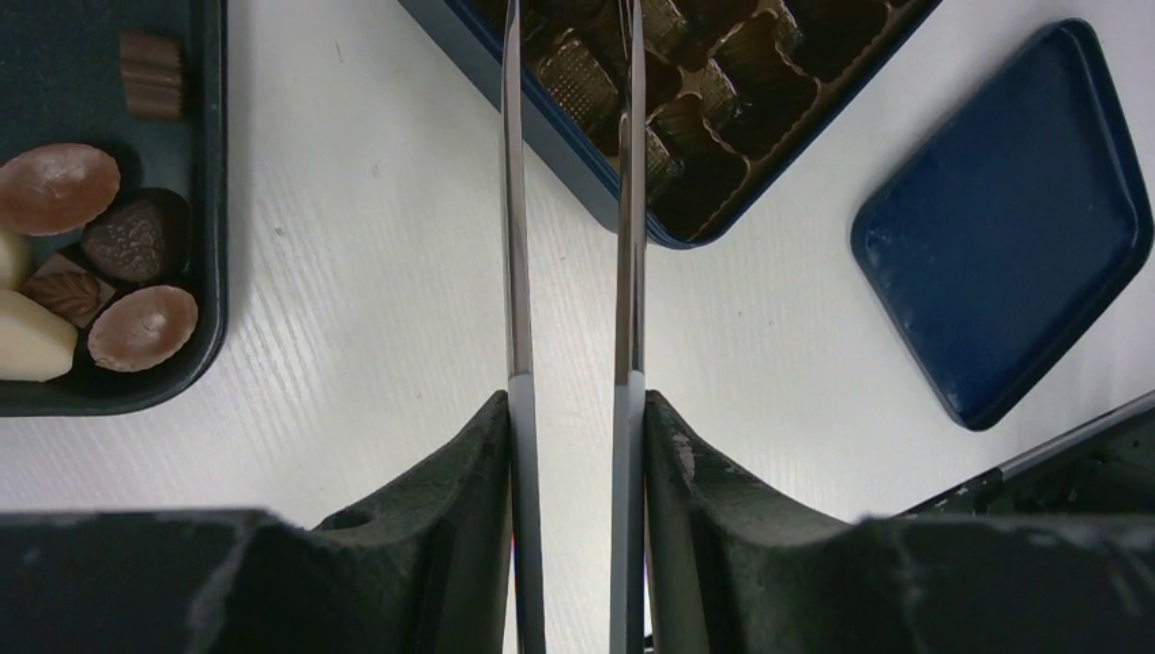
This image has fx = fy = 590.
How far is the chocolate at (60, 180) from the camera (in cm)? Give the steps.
Actual size ≈ 2.8 cm
Edge pixels: (60, 143), (60, 232)
Size in the image = 232 − 143 = 89 px
Depth = focal length × actual size / size in the image = 590 × 2.8 / 89 = 18.6 cm
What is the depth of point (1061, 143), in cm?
34.8
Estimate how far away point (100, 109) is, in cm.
19.6
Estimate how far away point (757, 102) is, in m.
0.25
